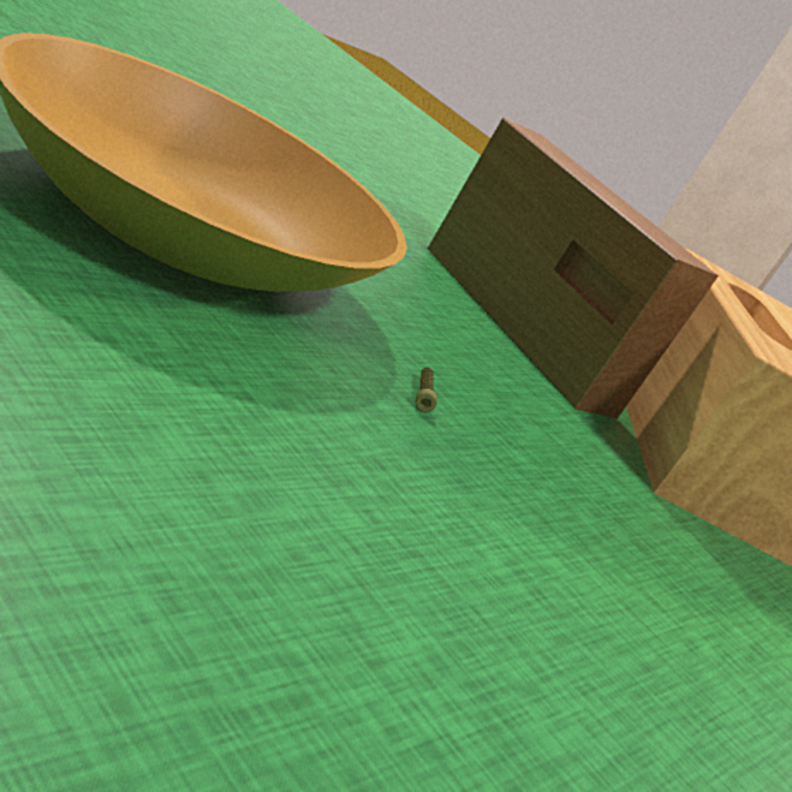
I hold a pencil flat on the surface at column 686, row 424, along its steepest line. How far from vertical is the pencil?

0 deg

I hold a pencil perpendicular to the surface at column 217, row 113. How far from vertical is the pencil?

57 deg

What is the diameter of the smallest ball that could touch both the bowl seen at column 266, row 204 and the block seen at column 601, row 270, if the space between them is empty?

7.2 cm

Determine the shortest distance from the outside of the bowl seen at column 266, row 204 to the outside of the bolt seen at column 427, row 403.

3.2 cm

